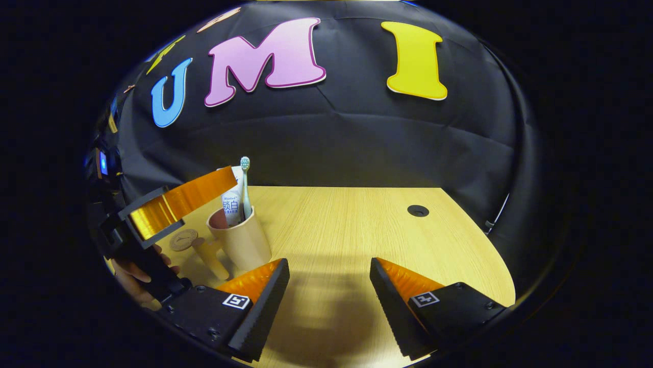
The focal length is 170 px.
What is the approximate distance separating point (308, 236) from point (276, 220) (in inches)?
4.18

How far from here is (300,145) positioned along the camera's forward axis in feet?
1.444

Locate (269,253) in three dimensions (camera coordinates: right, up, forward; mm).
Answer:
(-101, -130, 253)

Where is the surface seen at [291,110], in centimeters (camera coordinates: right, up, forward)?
(-9.3, 22.9, 37.6)

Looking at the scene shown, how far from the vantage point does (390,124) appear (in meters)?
0.380

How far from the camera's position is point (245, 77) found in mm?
306

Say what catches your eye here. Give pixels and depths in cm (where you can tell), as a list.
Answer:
- wooden counter [357, 230]: 32.4 cm
- beige cup [241, 240]: 19.6 cm
- round coaster [183, 239]

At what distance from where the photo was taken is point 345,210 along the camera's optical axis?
1.317ft

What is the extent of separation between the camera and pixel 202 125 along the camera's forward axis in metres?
0.392

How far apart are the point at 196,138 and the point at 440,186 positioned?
898 millimetres

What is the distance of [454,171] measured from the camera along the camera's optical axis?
0.431 meters

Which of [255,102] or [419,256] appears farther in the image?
[255,102]

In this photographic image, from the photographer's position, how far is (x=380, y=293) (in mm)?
98

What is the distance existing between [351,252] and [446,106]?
19.49 inches

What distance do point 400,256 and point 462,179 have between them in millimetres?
444

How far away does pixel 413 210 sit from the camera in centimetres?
37.3

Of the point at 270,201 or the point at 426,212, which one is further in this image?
the point at 270,201
